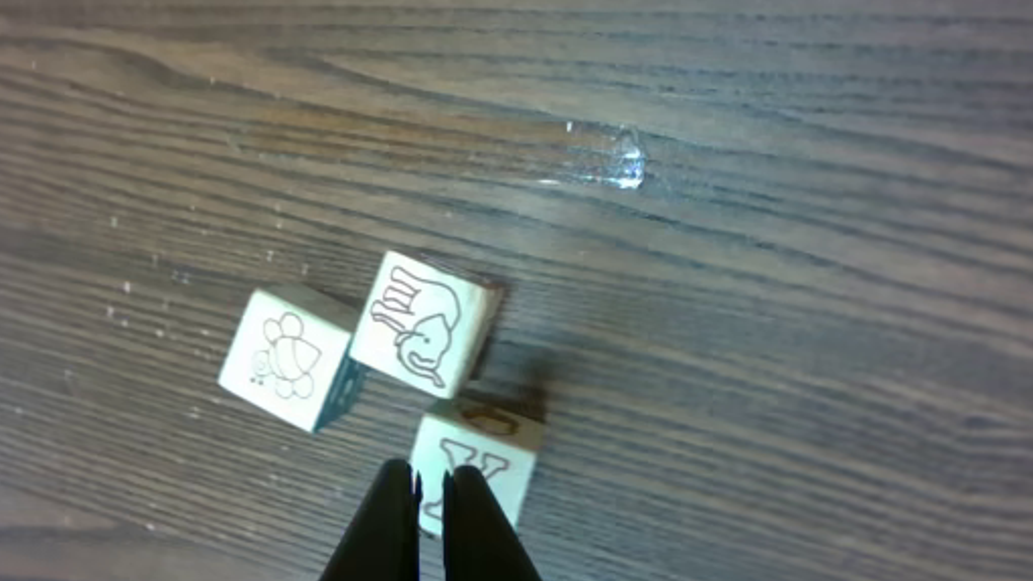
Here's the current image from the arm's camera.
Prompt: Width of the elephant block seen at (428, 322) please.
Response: 3.2cm

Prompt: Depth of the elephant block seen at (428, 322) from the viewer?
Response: 16.8cm

